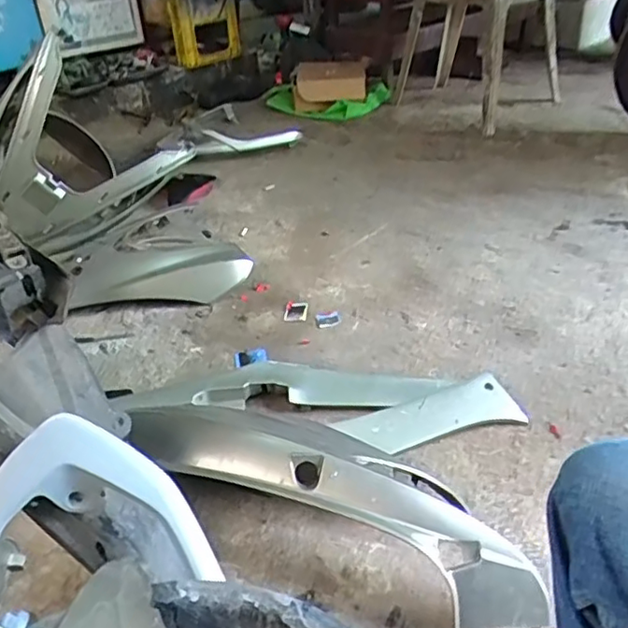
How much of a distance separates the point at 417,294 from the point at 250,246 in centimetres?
45.0

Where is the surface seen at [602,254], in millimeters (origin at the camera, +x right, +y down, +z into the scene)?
(673, -139, 1454)

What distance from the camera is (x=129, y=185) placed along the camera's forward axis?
1.433 m

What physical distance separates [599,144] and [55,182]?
1.641 metres

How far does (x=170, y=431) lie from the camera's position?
0.845m

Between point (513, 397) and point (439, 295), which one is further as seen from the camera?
point (439, 295)

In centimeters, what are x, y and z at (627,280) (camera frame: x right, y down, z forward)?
(67.7, -7.2, 134.3)

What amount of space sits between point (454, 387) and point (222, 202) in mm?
910

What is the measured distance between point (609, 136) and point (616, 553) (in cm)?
198.8

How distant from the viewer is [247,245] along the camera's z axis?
4.998 feet

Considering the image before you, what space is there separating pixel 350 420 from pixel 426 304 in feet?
1.203

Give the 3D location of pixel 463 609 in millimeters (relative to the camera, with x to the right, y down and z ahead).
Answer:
(176, 349, 734)

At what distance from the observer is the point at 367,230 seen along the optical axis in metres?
1.555

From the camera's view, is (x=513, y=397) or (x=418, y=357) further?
(x=418, y=357)

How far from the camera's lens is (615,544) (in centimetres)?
39.8

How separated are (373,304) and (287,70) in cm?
138.1

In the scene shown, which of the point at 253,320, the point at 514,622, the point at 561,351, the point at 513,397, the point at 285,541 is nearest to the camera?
the point at 514,622

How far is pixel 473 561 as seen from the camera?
0.740 m

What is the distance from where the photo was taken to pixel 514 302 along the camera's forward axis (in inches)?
50.59

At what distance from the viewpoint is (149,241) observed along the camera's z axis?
1.370 metres

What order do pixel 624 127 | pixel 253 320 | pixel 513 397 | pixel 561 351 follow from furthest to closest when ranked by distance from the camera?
pixel 624 127, pixel 253 320, pixel 561 351, pixel 513 397

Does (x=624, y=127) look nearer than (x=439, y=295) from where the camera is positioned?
No

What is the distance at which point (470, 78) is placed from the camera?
2.615m
